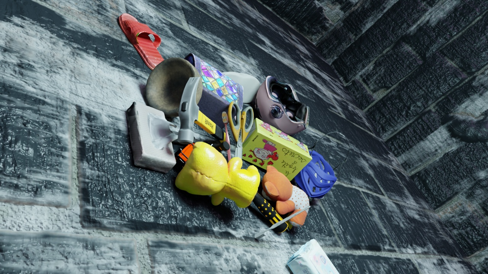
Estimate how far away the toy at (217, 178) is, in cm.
83.0
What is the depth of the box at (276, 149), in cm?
113.6
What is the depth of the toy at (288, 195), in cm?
104.7
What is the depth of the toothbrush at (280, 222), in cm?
85.4
